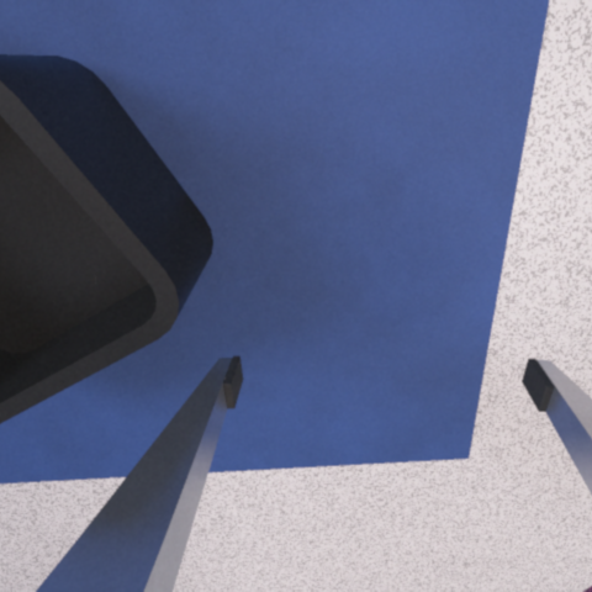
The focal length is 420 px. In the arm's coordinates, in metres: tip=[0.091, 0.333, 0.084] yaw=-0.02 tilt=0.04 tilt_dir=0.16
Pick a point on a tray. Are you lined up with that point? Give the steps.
Tray: pixel (37, 246)
Going straight down, the gripper lands at: (367, 299)
Offset right in the image ≈ -0.126 m
Offset up in the image ≈ 0.026 m
Image right, in the arm's axes = (cos(yaw), sin(yaw)) = (cos(-0.02), sin(-0.02)) = (1.000, -0.020)
Image up, in the arm's axes = (-sin(yaw), cos(yaw)) = (0.020, 1.000)
Move = offset right × image right + offset up × image up = -0.126 × (1.000, -0.020) + 0.026 × (0.020, 1.000) = (-0.125, 0.029) m
New position = tip + move = (0.091, 0.333) + (-0.125, 0.029) = (-0.034, 0.362) m
Distance to move = √((-0.125)² + 0.029²) = 0.128 m
Lined up (within 0.02 m)? 0.128 ≥ 0.02, so no
